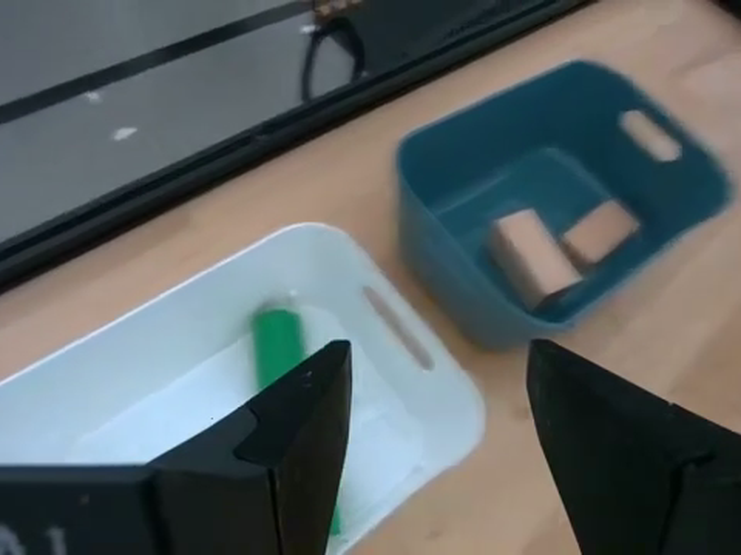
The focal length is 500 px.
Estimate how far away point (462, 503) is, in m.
0.280
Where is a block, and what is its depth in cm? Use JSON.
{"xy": [528, 253], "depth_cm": 33.3}
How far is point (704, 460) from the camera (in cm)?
5.8
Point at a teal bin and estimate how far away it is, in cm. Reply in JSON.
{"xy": [534, 151], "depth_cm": 40.5}
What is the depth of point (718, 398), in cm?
33.5
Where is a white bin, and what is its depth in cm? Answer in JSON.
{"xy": [136, 386], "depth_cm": 26.9}
